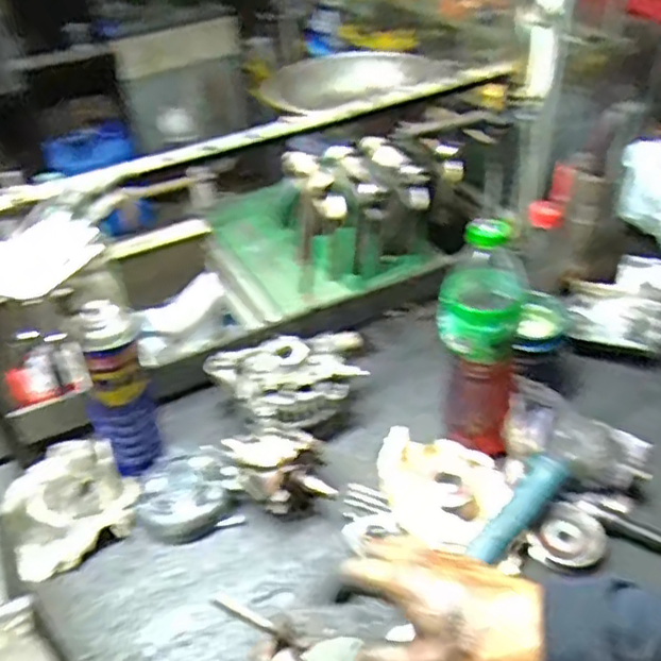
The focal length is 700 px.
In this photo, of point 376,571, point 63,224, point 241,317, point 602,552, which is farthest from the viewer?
point 241,317

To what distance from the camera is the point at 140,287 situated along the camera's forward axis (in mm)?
2388

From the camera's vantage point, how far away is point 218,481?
2.345 feet

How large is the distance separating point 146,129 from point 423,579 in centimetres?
189.9

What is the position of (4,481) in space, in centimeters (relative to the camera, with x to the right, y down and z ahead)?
(-34.7, 16.1, 74.6)

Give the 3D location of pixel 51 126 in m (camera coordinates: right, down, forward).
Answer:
(-0.789, -0.576, 1.980)

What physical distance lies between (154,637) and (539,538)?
36.9 centimetres

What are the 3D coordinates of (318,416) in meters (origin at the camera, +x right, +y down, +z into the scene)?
(-0.013, 0.092, 0.756)

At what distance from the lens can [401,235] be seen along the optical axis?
815 millimetres

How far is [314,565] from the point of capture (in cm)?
67.9

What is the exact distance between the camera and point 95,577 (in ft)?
2.22

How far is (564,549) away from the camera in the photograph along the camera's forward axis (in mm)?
666

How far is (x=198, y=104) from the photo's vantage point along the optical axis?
1.98 m

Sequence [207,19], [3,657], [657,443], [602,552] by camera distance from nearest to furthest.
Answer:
[3,657]
[602,552]
[657,443]
[207,19]

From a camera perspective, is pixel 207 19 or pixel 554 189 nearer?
pixel 554 189

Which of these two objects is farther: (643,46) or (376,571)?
(643,46)

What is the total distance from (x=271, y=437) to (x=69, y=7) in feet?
5.28

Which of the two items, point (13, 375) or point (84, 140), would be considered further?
point (84, 140)

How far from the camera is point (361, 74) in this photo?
0.96m

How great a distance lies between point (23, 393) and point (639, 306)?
2.305 ft

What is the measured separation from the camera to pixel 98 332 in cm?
65.2

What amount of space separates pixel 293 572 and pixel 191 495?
0.423 feet

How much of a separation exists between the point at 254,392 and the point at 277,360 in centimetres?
4.4
